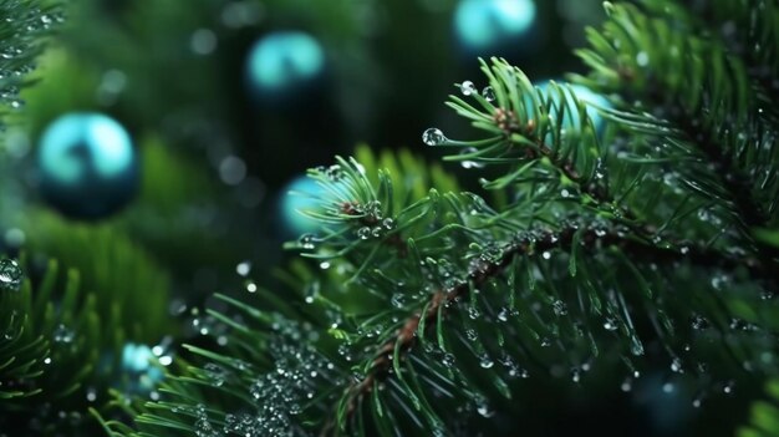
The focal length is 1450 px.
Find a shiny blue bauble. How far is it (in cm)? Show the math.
Pixel: (87, 166)
Endpoints: (67, 115), (106, 214)
Size in the image = sqrt((106 - 67)^2 + (214 - 115)^2) = 106 px
Physical size: about 4.0 cm
Distance = focal length * physical size / size in the image = 1450 * 4.0 / 106 = 54.7 cm
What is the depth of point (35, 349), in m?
0.443
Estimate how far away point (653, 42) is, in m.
0.378
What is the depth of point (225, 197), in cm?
59.0
